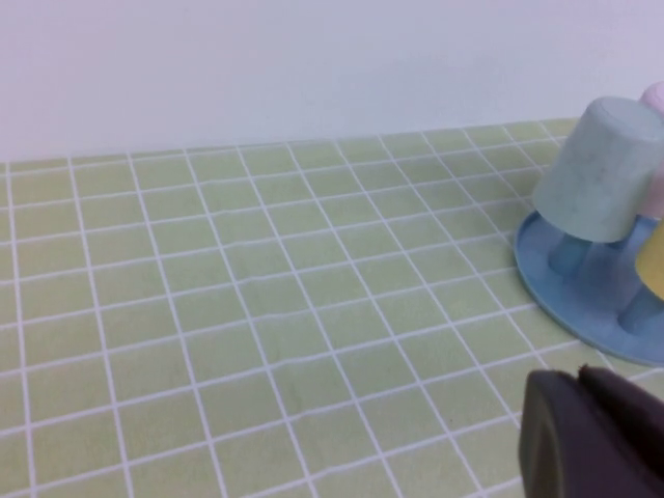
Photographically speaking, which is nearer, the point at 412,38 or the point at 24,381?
the point at 24,381

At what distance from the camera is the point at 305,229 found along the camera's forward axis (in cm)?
52.8

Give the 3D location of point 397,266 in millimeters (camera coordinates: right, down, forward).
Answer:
(52, 9, 512)

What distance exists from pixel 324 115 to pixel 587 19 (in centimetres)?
28.8

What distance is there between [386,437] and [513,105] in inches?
17.14

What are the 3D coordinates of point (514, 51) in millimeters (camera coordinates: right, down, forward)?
(181, -206, 640)

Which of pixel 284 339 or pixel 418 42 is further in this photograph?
pixel 418 42

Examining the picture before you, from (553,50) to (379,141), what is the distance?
0.671 feet

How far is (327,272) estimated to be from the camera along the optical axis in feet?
1.62

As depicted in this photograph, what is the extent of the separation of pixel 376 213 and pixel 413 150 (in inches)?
4.50

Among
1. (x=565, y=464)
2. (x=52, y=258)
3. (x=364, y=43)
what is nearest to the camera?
(x=565, y=464)

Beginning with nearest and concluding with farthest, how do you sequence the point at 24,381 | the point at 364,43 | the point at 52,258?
the point at 24,381 → the point at 52,258 → the point at 364,43

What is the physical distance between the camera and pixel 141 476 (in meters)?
0.36

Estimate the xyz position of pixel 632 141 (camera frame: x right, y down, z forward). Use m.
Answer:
(0.199, -0.076, 0.425)

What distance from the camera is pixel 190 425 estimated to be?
0.38m

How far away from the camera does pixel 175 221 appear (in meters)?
0.51

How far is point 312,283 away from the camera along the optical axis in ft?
1.59

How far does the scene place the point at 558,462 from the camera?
85 millimetres

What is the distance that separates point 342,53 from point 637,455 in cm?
53.2

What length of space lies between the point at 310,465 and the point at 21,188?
1.087ft

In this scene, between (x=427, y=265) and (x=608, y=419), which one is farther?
(x=427, y=265)

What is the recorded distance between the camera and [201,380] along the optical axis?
0.41 meters

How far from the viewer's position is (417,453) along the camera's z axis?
1.276 ft
